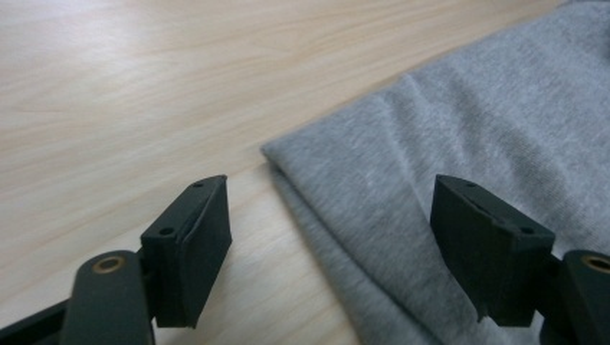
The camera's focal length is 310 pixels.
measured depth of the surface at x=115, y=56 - 147 millimetres
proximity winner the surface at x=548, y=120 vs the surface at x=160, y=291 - the surface at x=160, y=291
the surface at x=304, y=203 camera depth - 124 millimetres
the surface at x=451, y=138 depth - 137 millimetres
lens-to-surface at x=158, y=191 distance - 119 millimetres
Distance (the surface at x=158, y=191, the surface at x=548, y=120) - 188 millimetres
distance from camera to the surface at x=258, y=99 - 149 millimetres
